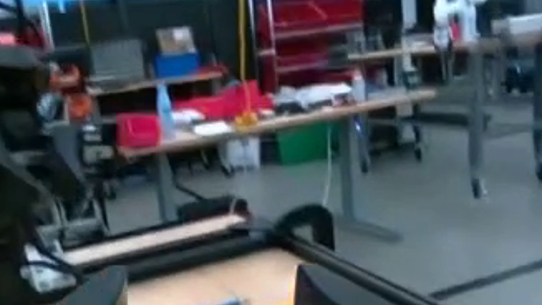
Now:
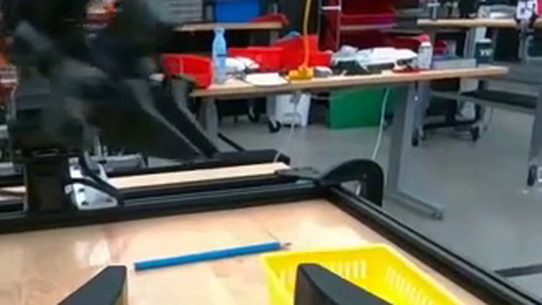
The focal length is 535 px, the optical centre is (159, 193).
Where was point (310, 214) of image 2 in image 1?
[267, 265]
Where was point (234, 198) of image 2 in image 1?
[191, 258]
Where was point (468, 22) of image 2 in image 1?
[393, 52]
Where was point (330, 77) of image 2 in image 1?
[274, 119]
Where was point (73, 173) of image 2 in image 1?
[29, 254]
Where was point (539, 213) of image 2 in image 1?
[488, 222]
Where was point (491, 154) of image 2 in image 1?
[436, 172]
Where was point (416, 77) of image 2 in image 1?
[354, 110]
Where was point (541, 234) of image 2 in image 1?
[494, 243]
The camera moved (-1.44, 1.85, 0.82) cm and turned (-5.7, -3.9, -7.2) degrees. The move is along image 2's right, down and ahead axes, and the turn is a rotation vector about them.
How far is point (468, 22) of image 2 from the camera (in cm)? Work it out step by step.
Match in image 1: (393, 52)
Lens distortion: small
Corrected for the turn = (393, 52) rotated by (5.7, 3.9, 7.2) degrees = (466, 23)
Disparity in x = 466 - 468 = -2 px, too small to triangulate
Depth by eye ≈ 343.4 cm
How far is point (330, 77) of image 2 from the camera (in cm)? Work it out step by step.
Match in image 1: (274, 119)
Lens distortion: small
Corrected for the turn = (274, 119) rotated by (5.7, 3.9, 7.2) degrees = (327, 80)
Disparity in x = 327 - 330 = -3 px, too small to triangulate
Depth by eye ≈ 252.2 cm
